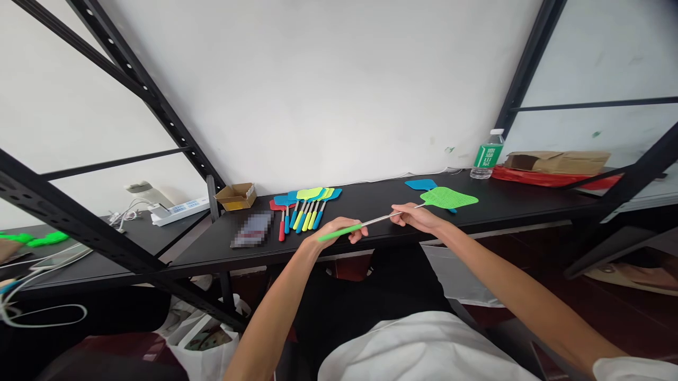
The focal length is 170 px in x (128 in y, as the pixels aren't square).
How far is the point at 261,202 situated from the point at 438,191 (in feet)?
2.033

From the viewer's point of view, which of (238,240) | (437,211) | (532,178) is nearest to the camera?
(238,240)

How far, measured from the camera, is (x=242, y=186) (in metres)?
0.708

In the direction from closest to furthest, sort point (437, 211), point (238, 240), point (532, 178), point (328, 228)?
point (328, 228) → point (238, 240) → point (437, 211) → point (532, 178)

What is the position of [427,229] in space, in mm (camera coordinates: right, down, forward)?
(198, 117, 393)

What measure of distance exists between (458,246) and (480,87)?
2.376 feet

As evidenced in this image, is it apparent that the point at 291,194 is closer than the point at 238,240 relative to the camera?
No

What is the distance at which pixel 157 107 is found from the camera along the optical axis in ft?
1.601

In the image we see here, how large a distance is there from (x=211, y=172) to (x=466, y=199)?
0.841 m

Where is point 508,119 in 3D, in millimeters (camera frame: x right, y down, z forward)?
(619, -352, 628)

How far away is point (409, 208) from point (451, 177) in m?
0.480

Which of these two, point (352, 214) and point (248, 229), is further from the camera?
point (352, 214)

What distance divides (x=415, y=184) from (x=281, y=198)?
1.757ft

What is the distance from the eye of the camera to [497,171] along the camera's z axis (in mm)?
636

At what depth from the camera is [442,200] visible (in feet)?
1.318

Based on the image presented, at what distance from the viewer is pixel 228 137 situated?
0.602 meters

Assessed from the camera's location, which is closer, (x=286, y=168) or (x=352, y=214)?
(x=352, y=214)

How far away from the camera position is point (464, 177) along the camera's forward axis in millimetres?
691

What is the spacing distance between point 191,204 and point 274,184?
0.323 meters

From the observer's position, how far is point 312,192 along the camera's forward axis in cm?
67.3

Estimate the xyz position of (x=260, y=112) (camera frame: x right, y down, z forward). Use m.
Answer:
(-0.282, -0.359, 0.582)

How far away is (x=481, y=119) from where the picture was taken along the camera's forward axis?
66.2 cm

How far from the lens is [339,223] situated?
34.0 centimetres
